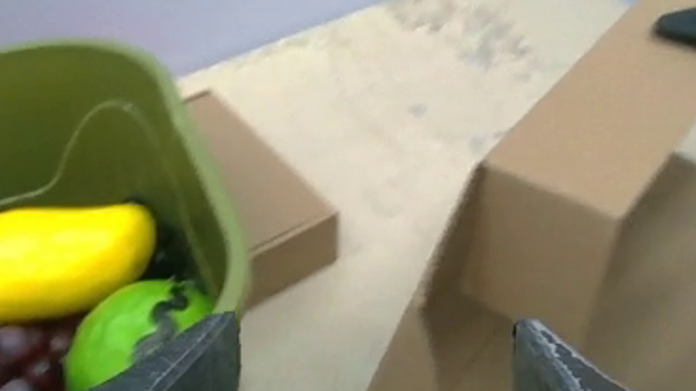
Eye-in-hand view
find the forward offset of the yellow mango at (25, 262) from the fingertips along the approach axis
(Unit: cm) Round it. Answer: 16 centimeters
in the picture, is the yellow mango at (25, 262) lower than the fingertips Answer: No
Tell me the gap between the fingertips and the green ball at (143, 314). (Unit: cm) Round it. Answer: 24 centimeters
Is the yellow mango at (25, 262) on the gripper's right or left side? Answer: Left
